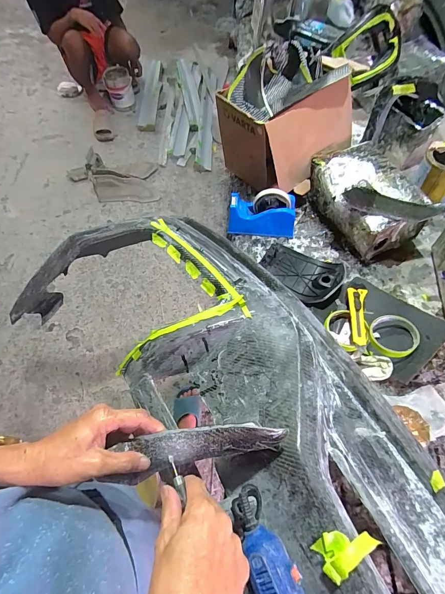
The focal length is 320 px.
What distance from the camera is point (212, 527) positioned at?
0.267 m

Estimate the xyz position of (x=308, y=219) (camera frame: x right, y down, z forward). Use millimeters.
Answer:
(219, -198, 824)

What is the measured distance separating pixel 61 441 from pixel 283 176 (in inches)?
27.63

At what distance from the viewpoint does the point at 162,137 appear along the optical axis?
2.232 metres

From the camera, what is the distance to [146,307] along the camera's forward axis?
62.50 inches

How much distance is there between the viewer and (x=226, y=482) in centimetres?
44.0

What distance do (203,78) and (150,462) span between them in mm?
2799

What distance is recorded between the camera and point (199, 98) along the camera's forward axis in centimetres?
245.7

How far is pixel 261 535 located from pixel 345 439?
16.3 centimetres

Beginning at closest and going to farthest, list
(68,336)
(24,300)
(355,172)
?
(355,172) → (24,300) → (68,336)

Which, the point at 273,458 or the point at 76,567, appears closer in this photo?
the point at 76,567

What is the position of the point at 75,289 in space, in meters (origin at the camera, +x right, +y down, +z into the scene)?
(-0.754, -0.037, 1.641)

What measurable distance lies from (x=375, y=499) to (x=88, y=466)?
0.340m

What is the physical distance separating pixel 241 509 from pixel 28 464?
25.2cm

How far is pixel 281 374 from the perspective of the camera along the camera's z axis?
466 millimetres

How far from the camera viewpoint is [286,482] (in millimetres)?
386

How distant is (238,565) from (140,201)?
6.262ft

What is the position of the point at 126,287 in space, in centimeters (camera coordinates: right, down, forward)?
(-49.2, -4.7, 163.8)

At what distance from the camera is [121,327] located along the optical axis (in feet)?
5.025

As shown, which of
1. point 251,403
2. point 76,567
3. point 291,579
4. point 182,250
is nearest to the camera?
point 76,567

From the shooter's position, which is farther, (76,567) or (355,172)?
(355,172)

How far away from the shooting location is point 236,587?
255 mm
